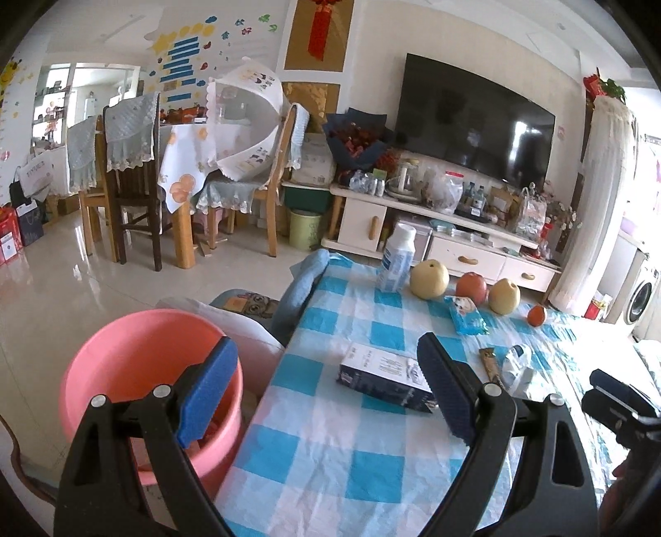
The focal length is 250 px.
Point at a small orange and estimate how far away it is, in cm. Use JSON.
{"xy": [538, 312], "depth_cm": 43.6}
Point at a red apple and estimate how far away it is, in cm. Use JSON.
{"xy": [471, 286], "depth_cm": 47.2}
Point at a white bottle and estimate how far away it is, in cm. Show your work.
Location: (400, 247)
Edges: (383, 254), (411, 262)
Size in the image = √((411 − 383)² + (262 − 254)²) = 29 px
Real size ≈ 5.6 cm
Distance = focal length × real size / size in the image = 250 × 5.6 / 29 = 48.3 cm
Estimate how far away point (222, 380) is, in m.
0.09
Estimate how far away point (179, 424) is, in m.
0.06
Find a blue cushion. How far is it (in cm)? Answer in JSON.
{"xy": [290, 308], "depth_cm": 42.8}
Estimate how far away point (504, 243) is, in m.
1.38
